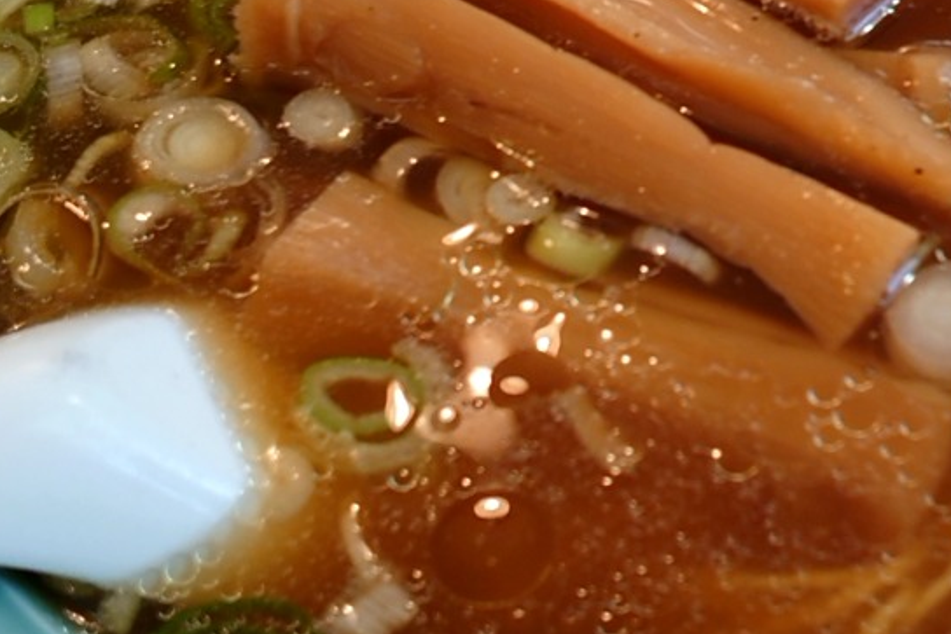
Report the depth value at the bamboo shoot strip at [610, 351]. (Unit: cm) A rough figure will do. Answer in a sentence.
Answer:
The bamboo shoot strip at [610, 351] sits about 27cm away.
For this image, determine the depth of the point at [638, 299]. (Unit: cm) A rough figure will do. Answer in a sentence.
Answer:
That's 28cm.
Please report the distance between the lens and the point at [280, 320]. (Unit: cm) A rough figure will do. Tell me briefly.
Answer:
28cm or so.
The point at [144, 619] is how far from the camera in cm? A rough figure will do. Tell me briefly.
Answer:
Maybe 25cm.
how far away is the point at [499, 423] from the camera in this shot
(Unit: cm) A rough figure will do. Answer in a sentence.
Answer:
It's about 27cm away.
